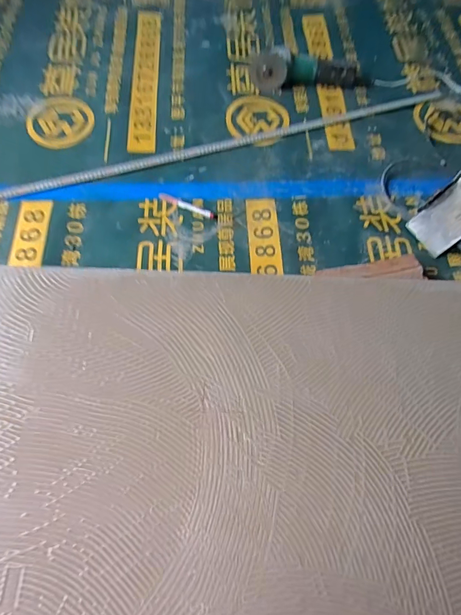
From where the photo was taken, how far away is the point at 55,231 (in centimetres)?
83.1

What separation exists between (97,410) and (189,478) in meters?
0.18

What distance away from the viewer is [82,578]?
0.54 meters

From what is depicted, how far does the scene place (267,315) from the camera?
710 mm

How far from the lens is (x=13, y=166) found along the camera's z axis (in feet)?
2.96

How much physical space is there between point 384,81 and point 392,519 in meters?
1.05

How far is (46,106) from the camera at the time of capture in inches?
38.78

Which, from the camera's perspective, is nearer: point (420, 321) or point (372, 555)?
point (372, 555)

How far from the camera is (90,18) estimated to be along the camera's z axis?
3.731ft

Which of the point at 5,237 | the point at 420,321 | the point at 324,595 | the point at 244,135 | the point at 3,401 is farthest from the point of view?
the point at 244,135

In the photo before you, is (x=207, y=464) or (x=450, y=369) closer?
(x=207, y=464)

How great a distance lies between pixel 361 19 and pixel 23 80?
97.1 centimetres

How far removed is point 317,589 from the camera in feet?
1.79

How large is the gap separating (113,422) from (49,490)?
12.9cm

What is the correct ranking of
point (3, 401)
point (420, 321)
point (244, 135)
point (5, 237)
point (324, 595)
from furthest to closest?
point (244, 135) > point (5, 237) > point (420, 321) > point (3, 401) > point (324, 595)

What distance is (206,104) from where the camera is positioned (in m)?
1.00

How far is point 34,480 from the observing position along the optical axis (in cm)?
59.0

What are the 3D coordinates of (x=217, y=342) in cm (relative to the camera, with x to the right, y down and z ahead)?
(-2.2, 6.1, 68.9)

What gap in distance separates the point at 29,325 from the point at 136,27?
3.102ft

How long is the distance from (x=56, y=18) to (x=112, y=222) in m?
0.74

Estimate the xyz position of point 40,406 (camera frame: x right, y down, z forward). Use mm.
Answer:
(-305, 158, 634)

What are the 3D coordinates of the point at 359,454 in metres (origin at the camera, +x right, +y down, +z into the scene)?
(0.201, 0.229, 0.616)

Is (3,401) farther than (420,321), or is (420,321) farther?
(420,321)
